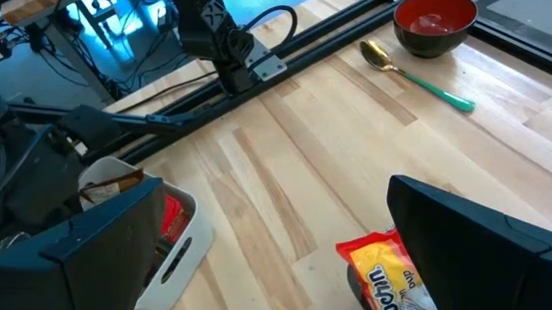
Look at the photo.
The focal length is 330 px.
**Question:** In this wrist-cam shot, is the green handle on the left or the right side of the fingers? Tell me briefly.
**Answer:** Right, I think.

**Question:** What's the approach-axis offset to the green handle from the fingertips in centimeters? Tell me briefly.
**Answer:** 34.3 cm or so.

